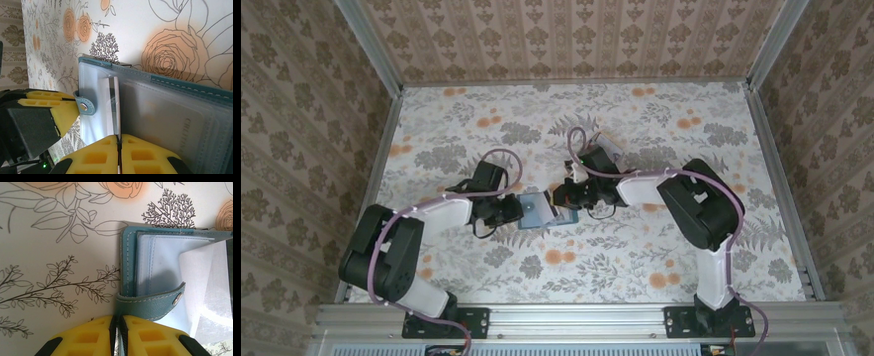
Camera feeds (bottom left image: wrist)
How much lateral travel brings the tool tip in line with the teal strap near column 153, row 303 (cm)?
2.0 cm to the right
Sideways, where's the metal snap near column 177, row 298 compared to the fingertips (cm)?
3.7 cm to the right
